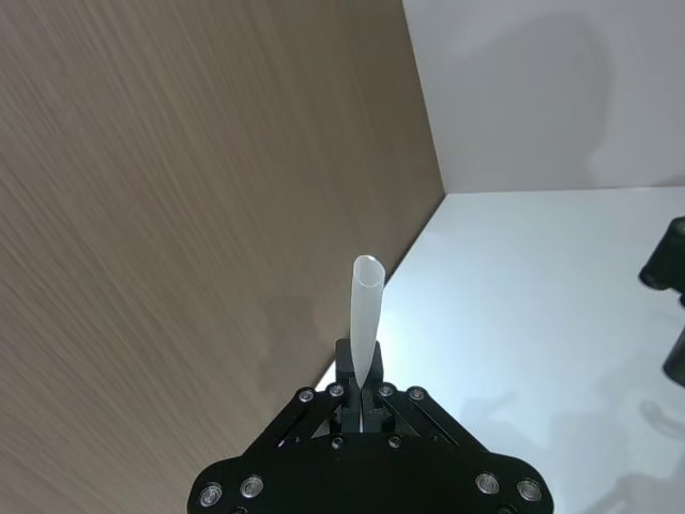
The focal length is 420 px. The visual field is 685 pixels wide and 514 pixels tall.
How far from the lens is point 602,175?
0.659 metres

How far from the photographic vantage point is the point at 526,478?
0.096m

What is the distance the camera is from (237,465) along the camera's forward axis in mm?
100

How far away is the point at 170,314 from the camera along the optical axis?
34.8cm

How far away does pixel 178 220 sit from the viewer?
0.346 meters

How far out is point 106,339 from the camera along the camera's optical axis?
0.305 m

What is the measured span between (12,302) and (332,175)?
348 mm

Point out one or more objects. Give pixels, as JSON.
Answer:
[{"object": "straw", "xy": [364, 311]}]

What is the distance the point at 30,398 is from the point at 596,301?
542 mm

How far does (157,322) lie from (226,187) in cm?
13.2

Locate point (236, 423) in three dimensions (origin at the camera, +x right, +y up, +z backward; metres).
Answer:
(-0.107, -0.160, -0.418)

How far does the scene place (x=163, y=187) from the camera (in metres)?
0.332

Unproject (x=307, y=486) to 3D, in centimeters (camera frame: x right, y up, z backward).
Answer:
(-0.8, -5.1, -9.5)

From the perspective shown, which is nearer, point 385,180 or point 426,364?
point 426,364

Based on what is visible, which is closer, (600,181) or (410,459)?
(410,459)

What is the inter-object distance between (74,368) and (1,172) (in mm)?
134

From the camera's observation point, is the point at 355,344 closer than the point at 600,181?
Yes

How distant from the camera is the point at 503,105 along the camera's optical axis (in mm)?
663
